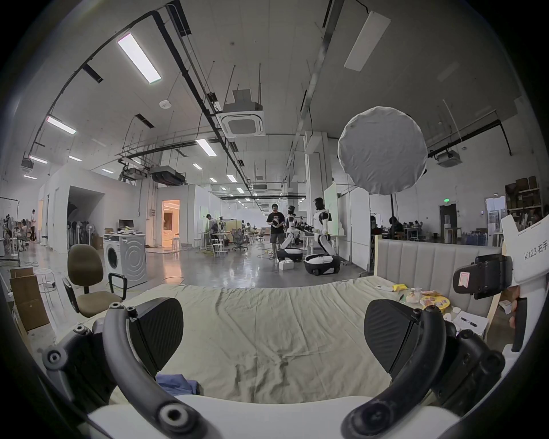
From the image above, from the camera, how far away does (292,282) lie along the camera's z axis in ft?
9.05

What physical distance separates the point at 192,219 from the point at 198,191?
54.95 inches

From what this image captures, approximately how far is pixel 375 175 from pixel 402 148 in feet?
1.20

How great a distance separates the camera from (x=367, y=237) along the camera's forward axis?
9.155 ft

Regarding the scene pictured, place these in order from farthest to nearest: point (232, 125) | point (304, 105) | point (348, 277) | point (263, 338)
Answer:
point (304, 105) → point (232, 125) → point (348, 277) → point (263, 338)

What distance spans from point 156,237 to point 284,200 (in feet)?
21.74

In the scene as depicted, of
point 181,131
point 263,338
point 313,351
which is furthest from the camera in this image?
point 181,131

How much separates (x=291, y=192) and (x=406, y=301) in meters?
7.75

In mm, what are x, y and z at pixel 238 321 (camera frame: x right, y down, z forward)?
(-188, 519, 721)

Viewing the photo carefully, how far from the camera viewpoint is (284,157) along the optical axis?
26.959 ft

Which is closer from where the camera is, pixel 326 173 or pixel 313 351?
pixel 313 351

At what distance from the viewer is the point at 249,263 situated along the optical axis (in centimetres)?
433.4

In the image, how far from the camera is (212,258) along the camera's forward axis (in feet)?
16.57

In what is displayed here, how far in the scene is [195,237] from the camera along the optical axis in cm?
678.8

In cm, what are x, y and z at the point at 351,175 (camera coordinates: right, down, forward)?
(74.1, -42.9, 142.6)

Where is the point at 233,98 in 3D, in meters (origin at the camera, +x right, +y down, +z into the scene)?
(-1.402, -4.093, 4.371)

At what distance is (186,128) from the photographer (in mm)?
5424

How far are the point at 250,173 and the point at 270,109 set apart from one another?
162.25 inches

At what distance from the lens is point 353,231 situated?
11.530 ft

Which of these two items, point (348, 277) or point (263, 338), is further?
point (348, 277)

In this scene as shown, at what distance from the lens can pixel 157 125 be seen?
15.948 ft

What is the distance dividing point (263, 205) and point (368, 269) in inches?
239.72
